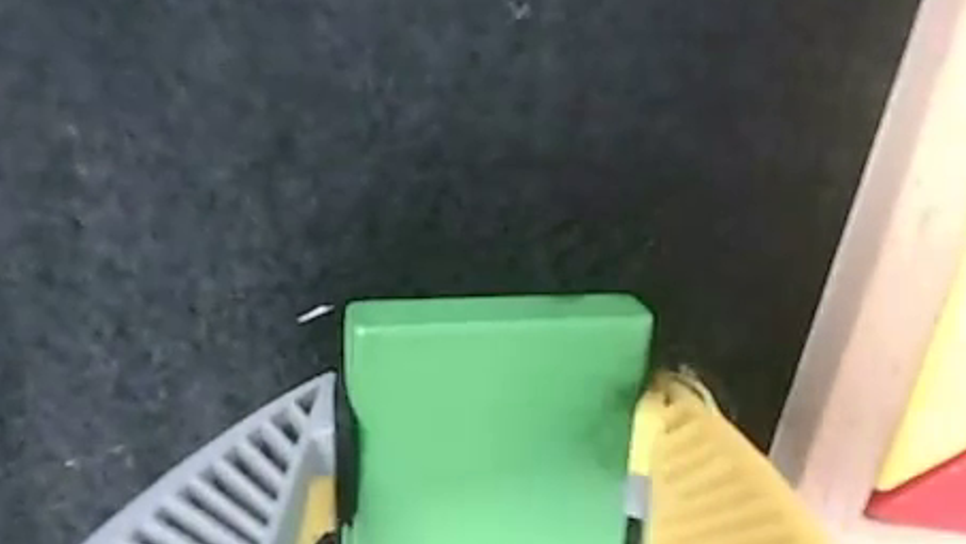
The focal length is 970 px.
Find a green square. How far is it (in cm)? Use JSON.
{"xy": [495, 400], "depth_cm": 10.9}
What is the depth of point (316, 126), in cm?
10.8
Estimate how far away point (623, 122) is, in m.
0.108
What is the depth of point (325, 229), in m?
0.112
